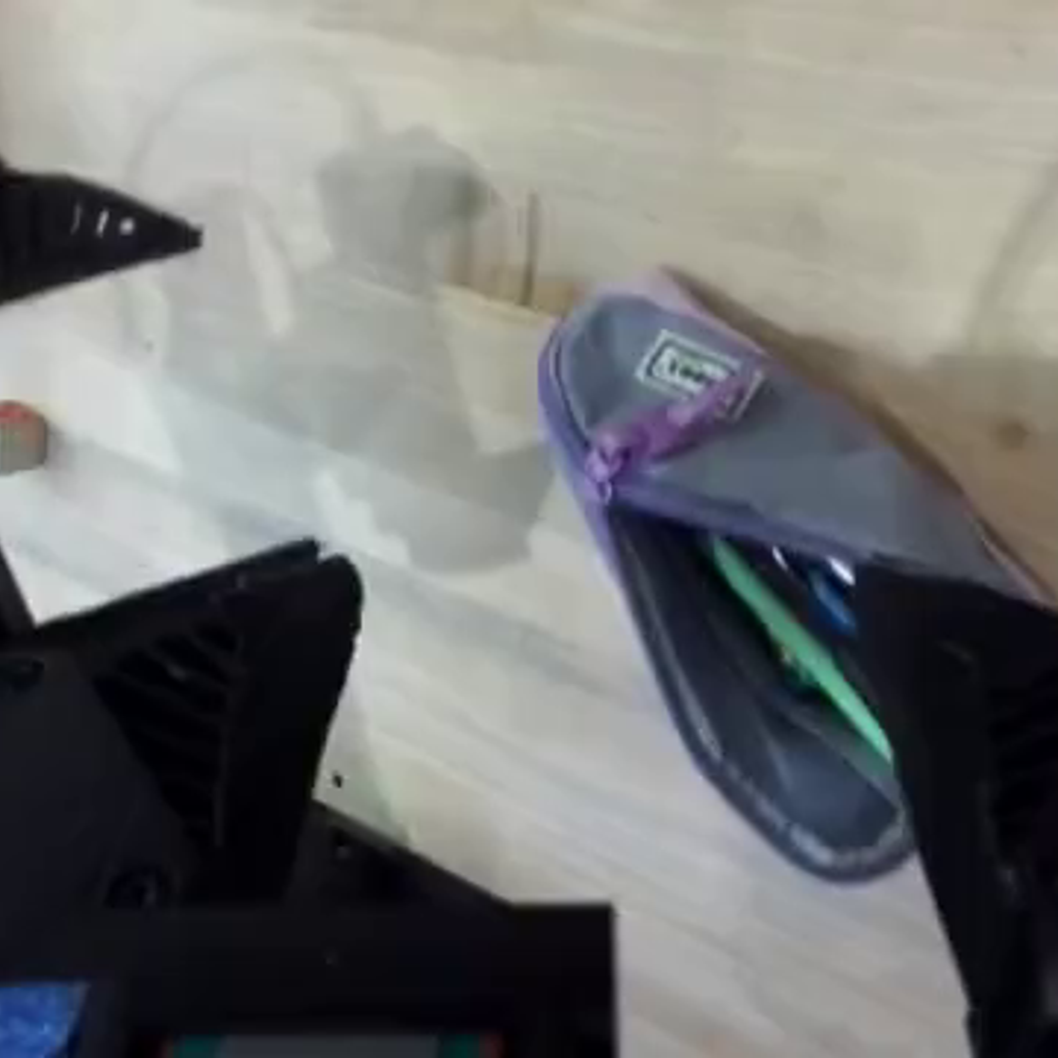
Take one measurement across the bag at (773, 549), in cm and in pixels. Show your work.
Actual size: about 10.6 cm
Opposite edges: (654, 669), (885, 438)
Size in pixels = sqrt((885 - 654)^2 + (669 - 438)^2) = 327 px
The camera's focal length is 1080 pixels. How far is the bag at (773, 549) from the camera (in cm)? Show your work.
Depth = focal length * actual size / size in pixels = 1080 * 10.6 / 327 = 35.0 cm
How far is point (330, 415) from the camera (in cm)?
50.7
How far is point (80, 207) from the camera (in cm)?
29.5
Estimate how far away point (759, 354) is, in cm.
36.9
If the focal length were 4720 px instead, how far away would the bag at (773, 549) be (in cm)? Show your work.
Depth = focal length * actual size / size in pixels = 4720 * 10.6 / 327 = 153.0 cm
